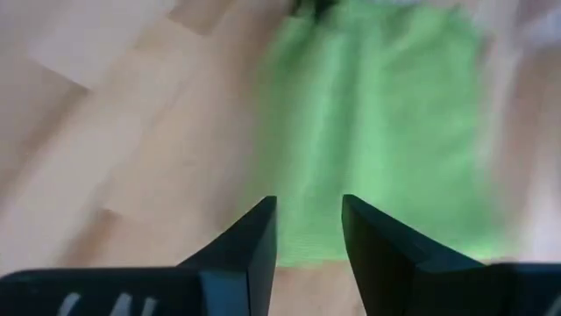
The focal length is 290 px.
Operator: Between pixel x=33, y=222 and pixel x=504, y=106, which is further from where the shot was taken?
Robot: The more distant is pixel x=504, y=106.
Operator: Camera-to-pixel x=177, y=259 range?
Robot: Maybe 16.2cm.
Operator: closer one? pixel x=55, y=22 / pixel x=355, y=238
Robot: Pixel x=355, y=238 is in front.
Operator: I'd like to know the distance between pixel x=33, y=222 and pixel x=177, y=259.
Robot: About 8.1cm, straight-line.
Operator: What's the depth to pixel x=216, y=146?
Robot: 18.0cm, roughly.
